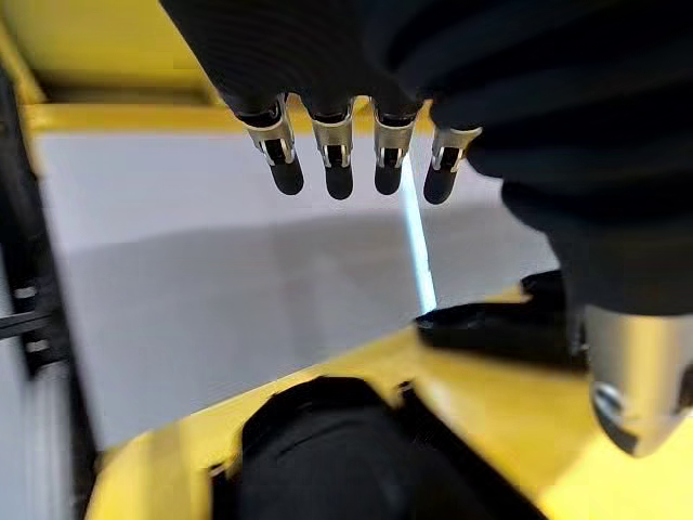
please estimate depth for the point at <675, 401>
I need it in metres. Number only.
0.103
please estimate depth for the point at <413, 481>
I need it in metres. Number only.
0.241
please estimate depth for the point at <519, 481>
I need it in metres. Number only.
0.225
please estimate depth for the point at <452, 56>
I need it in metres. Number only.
0.063
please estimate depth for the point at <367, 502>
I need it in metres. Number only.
0.222
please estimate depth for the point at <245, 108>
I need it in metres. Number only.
0.110
